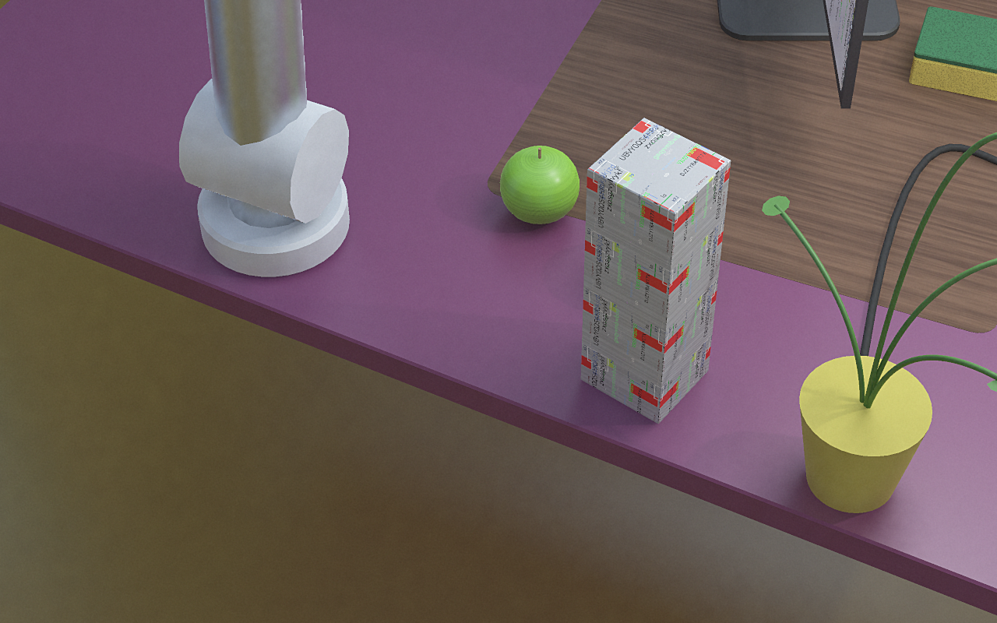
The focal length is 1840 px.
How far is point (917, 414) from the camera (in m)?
1.310
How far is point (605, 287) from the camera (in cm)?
135.3
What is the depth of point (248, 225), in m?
1.521
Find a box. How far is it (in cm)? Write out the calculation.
Pixel: (651, 267)
Edges: (584, 263), (717, 277)
Size in the image = √((717 - 584)² + (277 - 263)²) = 134 px
Actual size ≈ 10.1 cm
Depth = focal length × actual size / size in the image = 1840 × 10.1 / 134 = 138.7 cm
